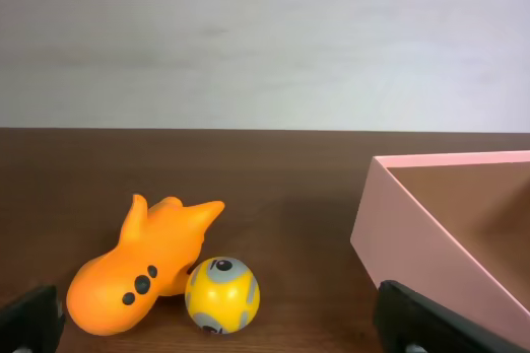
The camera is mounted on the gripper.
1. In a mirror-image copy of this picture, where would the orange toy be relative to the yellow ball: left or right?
Right.
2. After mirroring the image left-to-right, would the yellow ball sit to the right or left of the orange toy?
Left.
